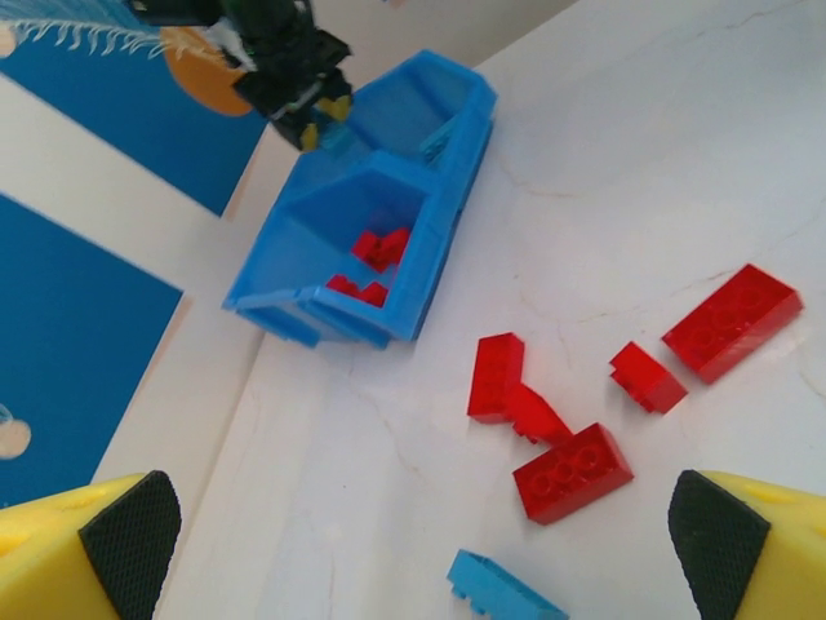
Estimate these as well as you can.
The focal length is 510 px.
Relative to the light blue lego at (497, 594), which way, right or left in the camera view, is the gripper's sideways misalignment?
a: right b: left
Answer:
b
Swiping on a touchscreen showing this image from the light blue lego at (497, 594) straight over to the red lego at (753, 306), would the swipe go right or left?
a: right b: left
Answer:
a
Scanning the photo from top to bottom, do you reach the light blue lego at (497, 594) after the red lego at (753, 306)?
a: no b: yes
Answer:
b
